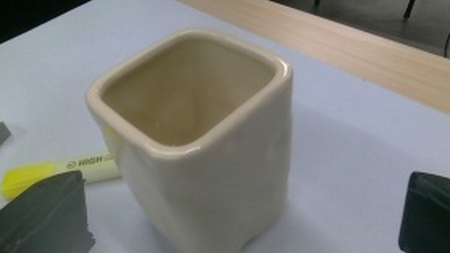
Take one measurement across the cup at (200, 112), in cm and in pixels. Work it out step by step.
Actual size ~ 12.3 cm
Endpoints: (158, 43), (269, 224)
Apparent size = sqrt((269 - 158)**2 + (224 - 43)**2) = 212 px
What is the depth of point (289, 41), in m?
0.403
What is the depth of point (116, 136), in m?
0.154
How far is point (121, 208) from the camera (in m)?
0.253
